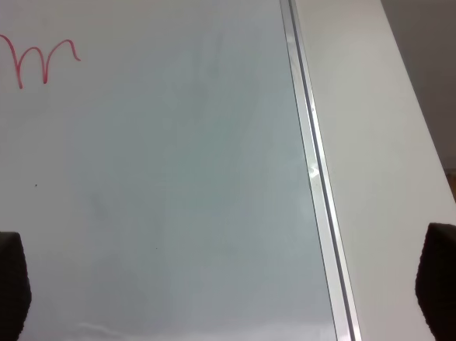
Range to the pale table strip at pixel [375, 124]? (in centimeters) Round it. 50 cm
